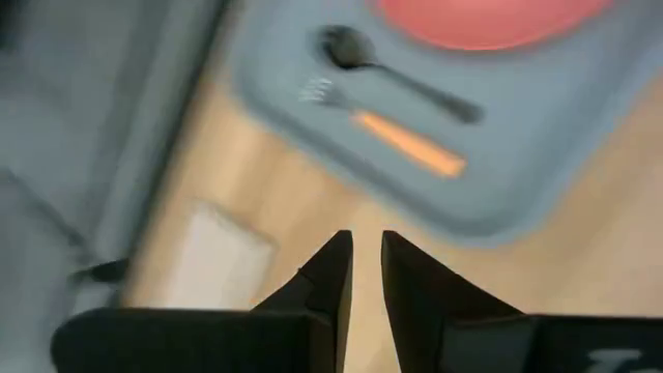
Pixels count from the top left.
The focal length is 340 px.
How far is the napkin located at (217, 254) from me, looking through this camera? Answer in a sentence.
The estimated depth of the napkin located at (217, 254) from the camera is 39.9 cm.
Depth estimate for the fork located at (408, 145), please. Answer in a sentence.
The distance from the camera to the fork located at (408, 145) is 31.4 cm.
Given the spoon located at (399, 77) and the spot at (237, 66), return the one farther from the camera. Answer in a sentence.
Between the spoon located at (399, 77) and the spot at (237, 66), the one lying at greater depth is the spot at (237, 66).
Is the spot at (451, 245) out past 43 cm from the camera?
No
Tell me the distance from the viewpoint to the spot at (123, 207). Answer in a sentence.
The distance between the lens and the spot at (123, 207) is 43.2 cm.
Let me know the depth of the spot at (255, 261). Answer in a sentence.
In this image, the depth of the spot at (255, 261) is roughly 38.7 cm.
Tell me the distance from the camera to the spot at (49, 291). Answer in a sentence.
From the viewpoint of this photo, the spot at (49, 291) is 48.5 cm away.
